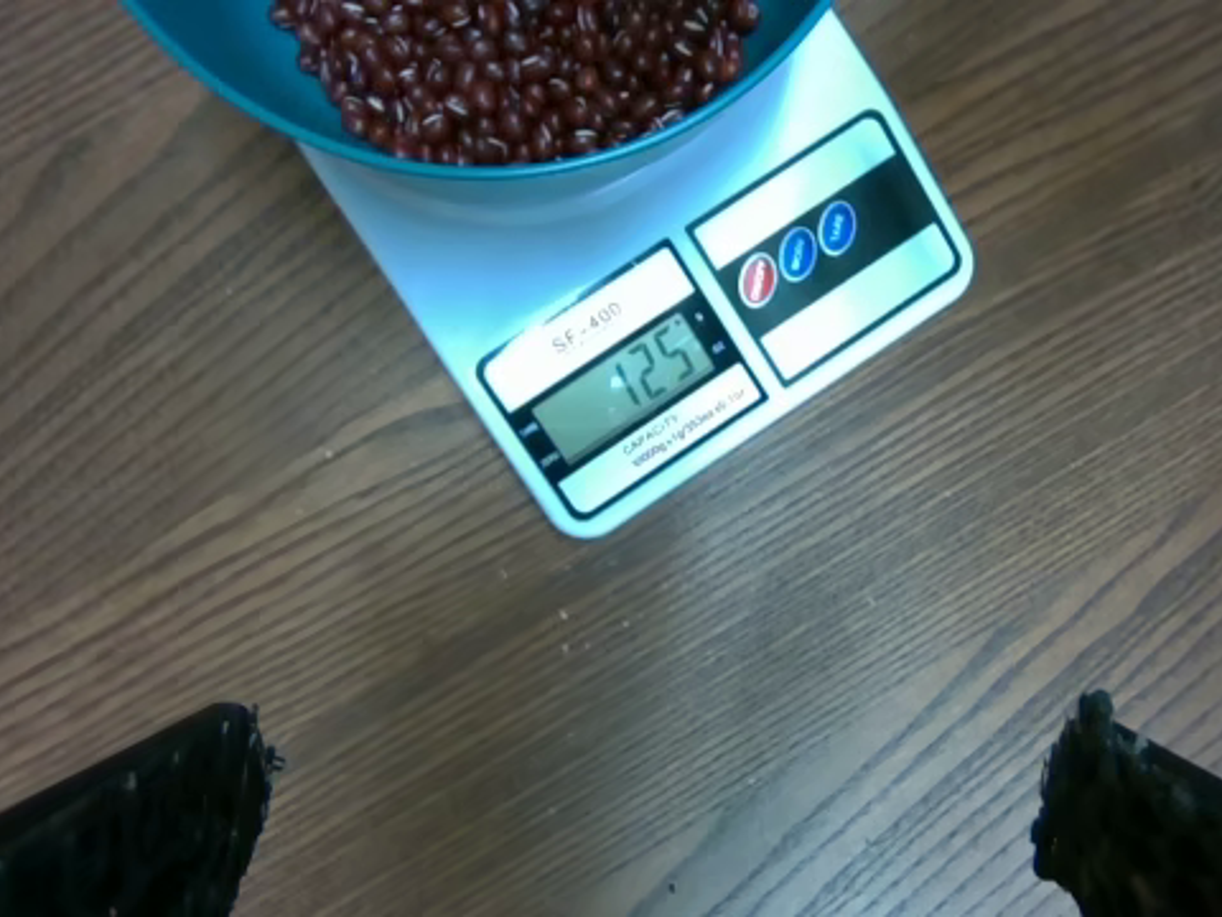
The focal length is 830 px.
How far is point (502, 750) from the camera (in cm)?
26.1
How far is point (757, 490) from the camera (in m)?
0.266
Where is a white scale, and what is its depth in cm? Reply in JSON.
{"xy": [642, 314], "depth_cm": 24.3}
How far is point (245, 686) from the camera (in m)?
0.256
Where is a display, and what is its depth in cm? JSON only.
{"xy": [658, 365], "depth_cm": 24.8}
